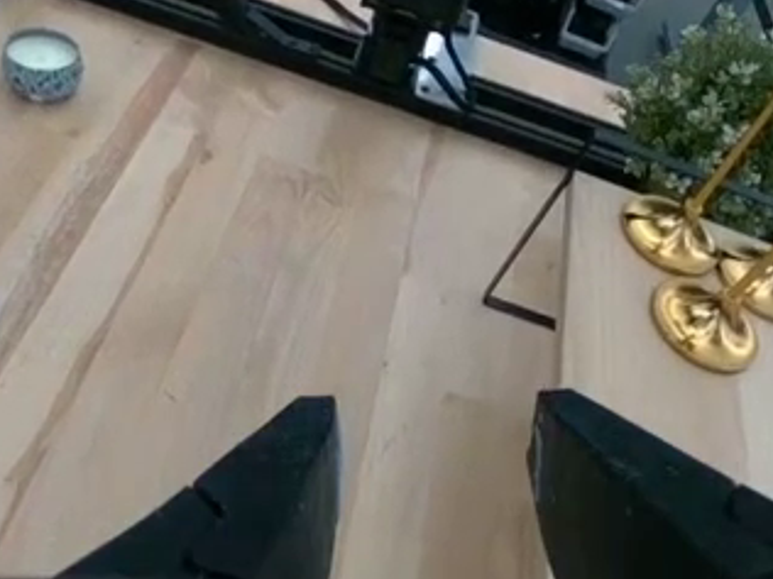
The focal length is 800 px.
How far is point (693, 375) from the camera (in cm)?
44.3
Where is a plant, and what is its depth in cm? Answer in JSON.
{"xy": [695, 96], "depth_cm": 60.8}
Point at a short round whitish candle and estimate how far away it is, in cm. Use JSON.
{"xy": [42, 64], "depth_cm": 63.4}
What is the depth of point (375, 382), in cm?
56.7
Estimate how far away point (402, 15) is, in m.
0.734
